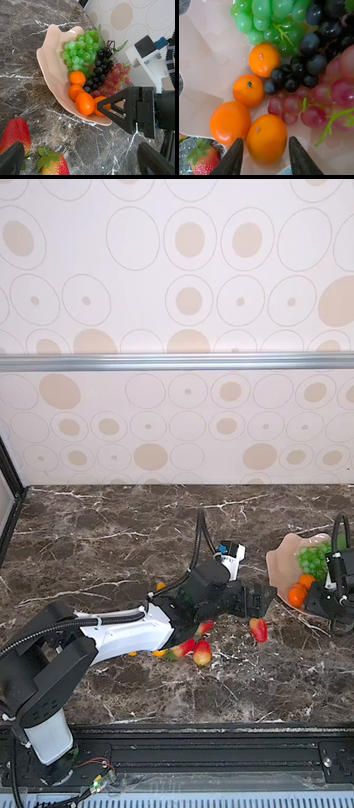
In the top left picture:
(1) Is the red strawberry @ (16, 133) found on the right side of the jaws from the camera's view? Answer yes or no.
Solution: no
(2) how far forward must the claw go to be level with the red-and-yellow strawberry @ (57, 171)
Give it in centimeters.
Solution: approx. 4.0 cm
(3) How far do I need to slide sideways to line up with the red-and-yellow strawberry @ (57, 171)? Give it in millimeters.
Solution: left 33 mm
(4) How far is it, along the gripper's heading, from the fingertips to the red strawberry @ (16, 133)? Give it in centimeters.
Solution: approx. 6.2 cm
